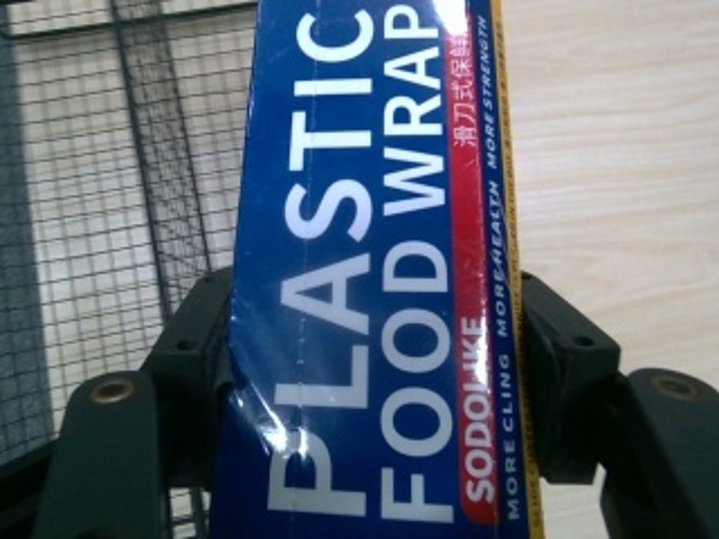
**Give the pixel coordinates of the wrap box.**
(x=380, y=279)

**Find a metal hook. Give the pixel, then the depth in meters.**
I don't see any metal hook in this image.

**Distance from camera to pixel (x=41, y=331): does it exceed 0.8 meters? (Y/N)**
N

